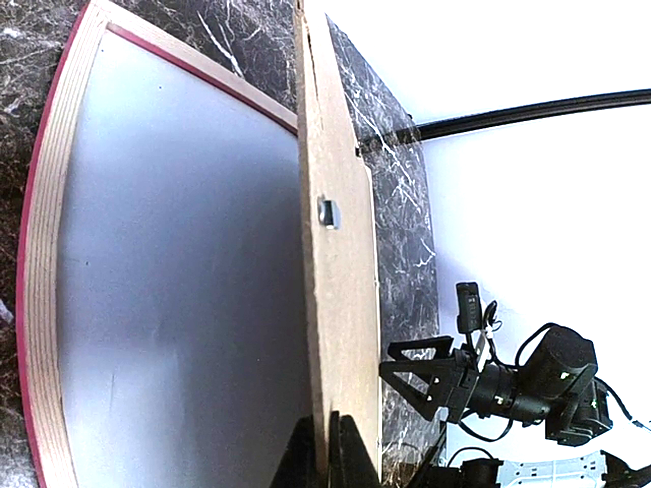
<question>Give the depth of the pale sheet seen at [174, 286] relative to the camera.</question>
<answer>18.0 cm.</answer>
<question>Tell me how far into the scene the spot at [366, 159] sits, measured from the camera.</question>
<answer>44.5 cm.</answer>
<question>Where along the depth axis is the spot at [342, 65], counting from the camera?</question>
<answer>42.3 cm.</answer>
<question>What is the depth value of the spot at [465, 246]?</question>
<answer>76.7 cm.</answer>
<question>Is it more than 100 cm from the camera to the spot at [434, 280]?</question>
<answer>No.</answer>
